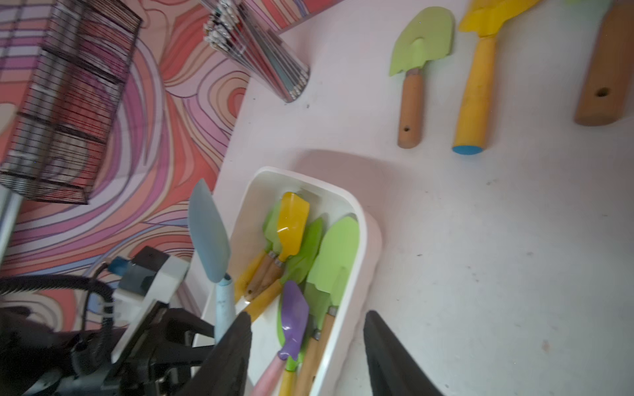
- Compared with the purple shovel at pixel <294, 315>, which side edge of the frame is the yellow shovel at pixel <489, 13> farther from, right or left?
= left
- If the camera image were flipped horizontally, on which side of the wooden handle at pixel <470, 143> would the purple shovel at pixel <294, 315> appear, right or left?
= right
